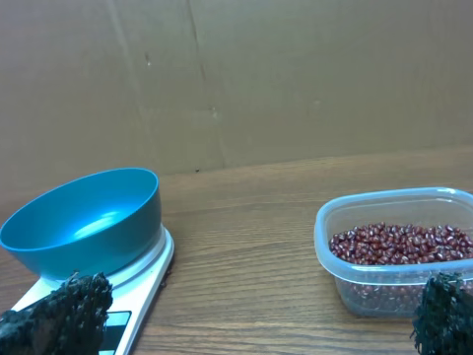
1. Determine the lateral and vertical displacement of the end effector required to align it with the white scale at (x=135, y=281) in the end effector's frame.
Left by 0.144 m, then down by 0.176 m
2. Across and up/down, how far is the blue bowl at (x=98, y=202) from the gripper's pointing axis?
Left by 0.231 m, then down by 0.141 m
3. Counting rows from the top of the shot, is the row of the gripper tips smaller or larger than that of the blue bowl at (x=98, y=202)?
Larger
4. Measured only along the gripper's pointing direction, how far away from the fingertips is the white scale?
0.194 m
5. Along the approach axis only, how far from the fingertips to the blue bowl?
0.304 m
